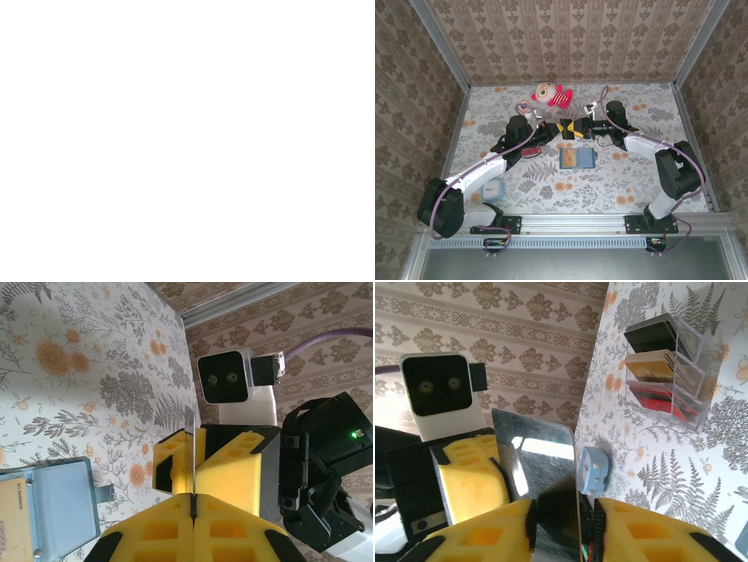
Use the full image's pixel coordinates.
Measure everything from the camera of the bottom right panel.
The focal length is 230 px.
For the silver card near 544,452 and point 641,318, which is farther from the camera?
point 641,318
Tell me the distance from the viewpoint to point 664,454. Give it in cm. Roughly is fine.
~32 centimeters
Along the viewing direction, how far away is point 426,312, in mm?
~560 millimeters
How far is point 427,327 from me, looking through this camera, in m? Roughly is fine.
~0.57 meters
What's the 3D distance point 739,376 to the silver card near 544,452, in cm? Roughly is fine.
~24 centimeters
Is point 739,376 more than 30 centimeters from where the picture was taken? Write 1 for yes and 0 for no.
0
